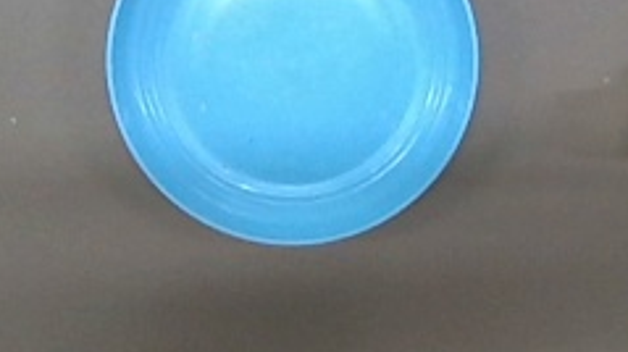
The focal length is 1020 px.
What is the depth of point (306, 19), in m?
0.56
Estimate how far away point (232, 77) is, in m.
0.56
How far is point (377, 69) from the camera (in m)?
0.56
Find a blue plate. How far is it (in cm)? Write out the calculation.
Pixel: (295, 35)
Endpoints: (109, 60), (476, 60)
Size in pixels = 476 - 109 = 367 px
True size ~ 19.9 cm
Distance = focal length * true size / size in pixels = 1020 * 19.9 / 367 = 55.3 cm
